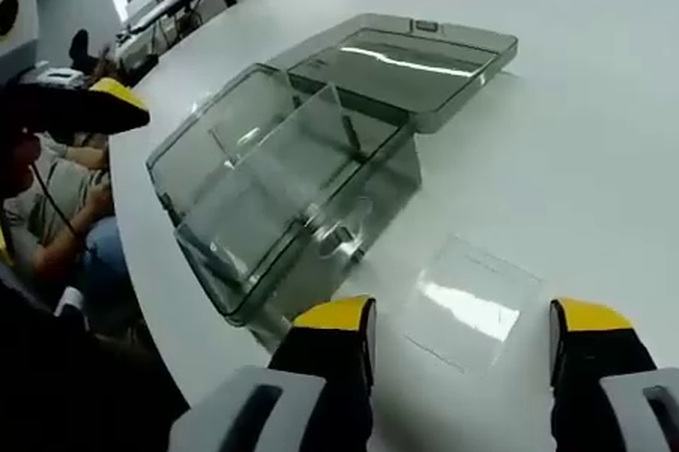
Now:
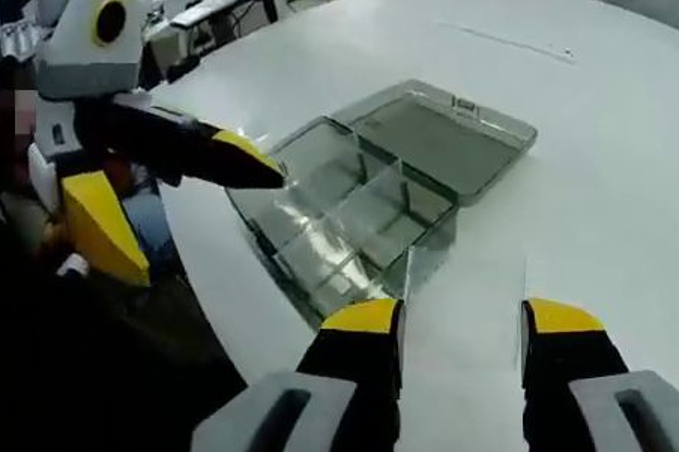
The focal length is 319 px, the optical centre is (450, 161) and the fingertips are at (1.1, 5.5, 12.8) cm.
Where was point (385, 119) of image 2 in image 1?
[331, 57]
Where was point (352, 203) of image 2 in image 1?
[272, 145]
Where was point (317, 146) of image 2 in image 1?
[251, 96]
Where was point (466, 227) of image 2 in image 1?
[431, 163]
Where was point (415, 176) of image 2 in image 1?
[363, 106]
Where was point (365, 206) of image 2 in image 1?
[298, 152]
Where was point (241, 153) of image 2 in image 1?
[113, 100]
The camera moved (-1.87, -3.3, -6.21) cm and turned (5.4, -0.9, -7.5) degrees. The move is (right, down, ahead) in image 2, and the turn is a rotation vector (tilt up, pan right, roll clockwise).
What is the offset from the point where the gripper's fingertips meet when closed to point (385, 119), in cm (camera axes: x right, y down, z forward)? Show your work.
Same point in image 1: (331, 57)
Lens distortion: too large to triangulate
Depth by eye: about 31.1 cm
Right of the camera: about -6.5 cm
Down from the camera: about -4.2 cm
Offset = (right, down, depth) - fingertips = (-6.5, -4.2, 31.1) - (1.1, 5.5, 12.8) = (-7.6, -9.7, 18.3) cm
Is that point where the fingertips would close? no
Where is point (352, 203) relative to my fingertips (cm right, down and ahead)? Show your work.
Same point in image 1: (272, 145)
Lens distortion: too large to triangulate
Depth by eye: about 20.3 cm
Right of the camera: about -6.5 cm
Down from the camera: about 2.8 cm
Offset = (right, down, depth) - fingertips = (-6.5, 2.8, 20.3) - (1.1, 5.5, 12.8) = (-7.6, -2.7, 7.5) cm
Is that point where the fingertips would close? no
